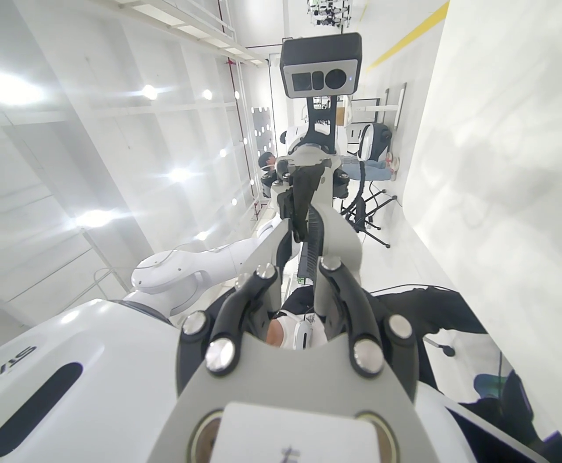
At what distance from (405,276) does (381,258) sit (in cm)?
81.9

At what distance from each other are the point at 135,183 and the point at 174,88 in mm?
2258

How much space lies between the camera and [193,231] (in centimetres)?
460.5

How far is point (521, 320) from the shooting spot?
0.625 feet

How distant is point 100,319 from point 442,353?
1.888 m

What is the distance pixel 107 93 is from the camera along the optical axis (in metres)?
3.135

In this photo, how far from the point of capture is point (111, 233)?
3407 mm

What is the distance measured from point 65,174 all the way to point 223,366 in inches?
175.55

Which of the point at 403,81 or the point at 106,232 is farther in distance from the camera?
the point at 106,232

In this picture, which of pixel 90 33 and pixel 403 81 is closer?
pixel 403 81

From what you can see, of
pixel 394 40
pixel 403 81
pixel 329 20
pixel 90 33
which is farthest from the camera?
pixel 329 20

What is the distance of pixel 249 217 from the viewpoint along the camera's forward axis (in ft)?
21.721

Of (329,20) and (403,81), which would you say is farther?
(329,20)

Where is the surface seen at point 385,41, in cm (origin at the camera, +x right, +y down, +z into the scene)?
(131.4, -261.7, 292.9)

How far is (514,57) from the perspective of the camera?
20.6 centimetres

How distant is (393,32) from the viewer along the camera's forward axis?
265.3 centimetres

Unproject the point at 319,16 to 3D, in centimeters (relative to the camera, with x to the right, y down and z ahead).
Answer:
(55.5, -515.4, 504.7)

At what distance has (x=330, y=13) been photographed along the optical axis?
4.925 meters

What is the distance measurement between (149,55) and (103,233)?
132.67 inches

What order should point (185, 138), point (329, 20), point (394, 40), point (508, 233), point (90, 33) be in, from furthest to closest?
point (329, 20) → point (185, 138) → point (90, 33) → point (394, 40) → point (508, 233)

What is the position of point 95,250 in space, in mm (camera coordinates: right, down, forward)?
(-3345, 565, 3243)

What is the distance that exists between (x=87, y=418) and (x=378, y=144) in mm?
2990

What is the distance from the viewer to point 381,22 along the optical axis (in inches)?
122.91
